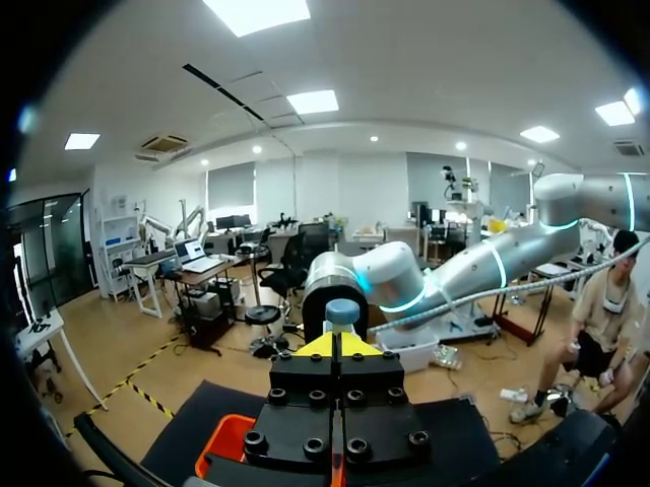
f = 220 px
Which is closest to the camera between the spot at pixel (328,152) and the spot at pixel (337,76)? Tell me briefly.
the spot at pixel (337,76)
Which is closest to the camera between the spot at pixel (197,335) and the spot at pixel (313,191)? Tell me briefly.
the spot at pixel (197,335)
Which is closest to the camera between the spot at pixel (388,168) and the spot at pixel (287,254)? Tell me briefly.
the spot at pixel (287,254)
The spot at pixel (262,107) — depth? Tell me briefly.
Close to 7.4 feet.
Q: distance between the spot at pixel (313,191) and the spot at pixel (388,168)? Tell me briefly.
approx 6.0 feet
